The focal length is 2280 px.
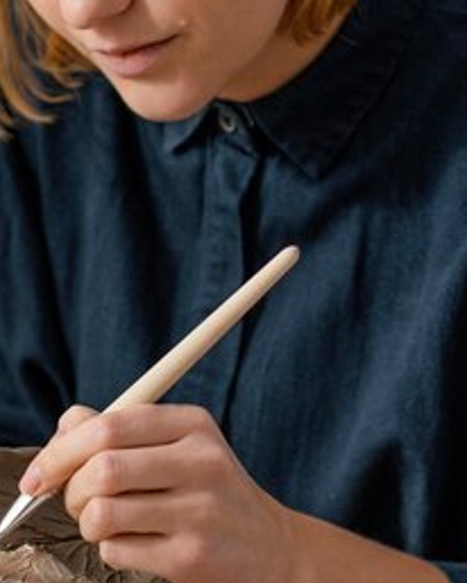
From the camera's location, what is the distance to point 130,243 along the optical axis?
5.66ft

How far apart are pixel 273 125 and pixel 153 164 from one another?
0.51 ft

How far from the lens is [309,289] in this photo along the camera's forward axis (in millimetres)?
1621

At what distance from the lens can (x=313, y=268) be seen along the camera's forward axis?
1.62 metres

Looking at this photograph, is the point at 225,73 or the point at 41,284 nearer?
the point at 225,73

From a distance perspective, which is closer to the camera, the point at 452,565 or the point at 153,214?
the point at 452,565

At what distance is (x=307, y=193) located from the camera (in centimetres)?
163

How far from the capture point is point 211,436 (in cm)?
126

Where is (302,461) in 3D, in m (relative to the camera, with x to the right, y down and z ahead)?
(0.05, 0.12, 1.63)

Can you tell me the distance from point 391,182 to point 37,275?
0.33m

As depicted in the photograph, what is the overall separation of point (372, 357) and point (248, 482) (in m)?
0.33

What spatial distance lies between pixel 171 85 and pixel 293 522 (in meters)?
0.32

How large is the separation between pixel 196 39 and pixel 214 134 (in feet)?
0.73

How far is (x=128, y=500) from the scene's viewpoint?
49.0 inches

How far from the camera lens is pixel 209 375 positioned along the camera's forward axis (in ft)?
5.44

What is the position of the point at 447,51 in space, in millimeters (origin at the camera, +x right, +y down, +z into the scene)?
(153, -172, 1626)

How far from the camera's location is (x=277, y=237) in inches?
64.7

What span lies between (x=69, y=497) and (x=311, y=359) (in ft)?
1.32

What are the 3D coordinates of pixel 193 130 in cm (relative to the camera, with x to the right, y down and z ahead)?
(-3, -12, 169)

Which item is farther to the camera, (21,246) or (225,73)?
(21,246)

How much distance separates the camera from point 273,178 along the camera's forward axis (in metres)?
1.65
